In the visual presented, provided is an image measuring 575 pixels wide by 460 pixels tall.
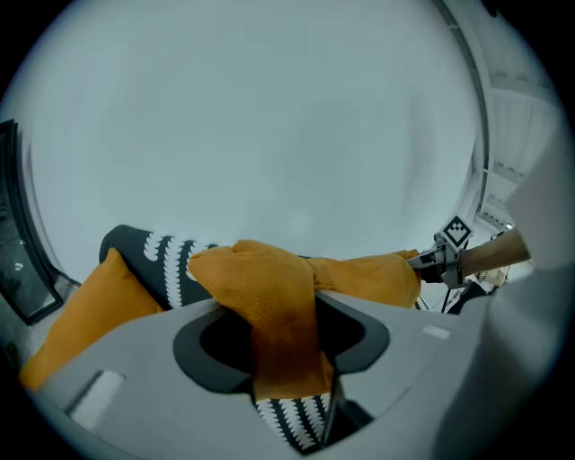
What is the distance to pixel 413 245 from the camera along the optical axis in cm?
77.7

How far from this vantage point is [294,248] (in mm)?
465

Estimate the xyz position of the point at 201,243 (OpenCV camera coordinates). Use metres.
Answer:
(-0.249, 0.040, 0.355)

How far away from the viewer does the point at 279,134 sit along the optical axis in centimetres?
29.8

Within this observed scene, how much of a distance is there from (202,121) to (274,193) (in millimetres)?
256

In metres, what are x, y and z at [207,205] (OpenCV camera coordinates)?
(-0.210, -0.063, 0.327)

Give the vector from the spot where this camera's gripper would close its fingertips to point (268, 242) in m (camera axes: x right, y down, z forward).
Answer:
(-0.069, -0.012, 0.315)

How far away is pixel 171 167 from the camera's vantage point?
0.843 ft

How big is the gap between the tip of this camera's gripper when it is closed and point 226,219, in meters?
0.315

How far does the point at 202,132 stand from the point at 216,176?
0.113m

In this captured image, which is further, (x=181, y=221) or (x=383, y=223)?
(x=383, y=223)

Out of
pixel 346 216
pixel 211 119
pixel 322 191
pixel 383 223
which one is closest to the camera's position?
pixel 211 119

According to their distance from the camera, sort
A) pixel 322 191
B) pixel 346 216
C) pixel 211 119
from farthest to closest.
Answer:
pixel 346 216, pixel 322 191, pixel 211 119

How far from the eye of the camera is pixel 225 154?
11.31 inches

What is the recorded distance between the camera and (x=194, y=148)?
257 millimetres

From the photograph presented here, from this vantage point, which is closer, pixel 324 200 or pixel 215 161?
pixel 215 161

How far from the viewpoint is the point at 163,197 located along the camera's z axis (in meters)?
0.279

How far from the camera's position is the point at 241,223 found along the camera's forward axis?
0.375 meters

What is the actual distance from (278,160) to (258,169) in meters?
0.058

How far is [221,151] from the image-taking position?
280mm

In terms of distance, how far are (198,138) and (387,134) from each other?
1.936ft

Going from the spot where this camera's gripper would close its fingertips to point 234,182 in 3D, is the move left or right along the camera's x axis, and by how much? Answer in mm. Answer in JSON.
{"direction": "left", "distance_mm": 141}

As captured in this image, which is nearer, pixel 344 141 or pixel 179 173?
pixel 179 173

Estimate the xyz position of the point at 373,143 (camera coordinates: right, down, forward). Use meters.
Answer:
(0.288, -0.289, 0.366)

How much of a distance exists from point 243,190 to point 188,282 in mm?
301

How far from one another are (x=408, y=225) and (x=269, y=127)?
0.860 m
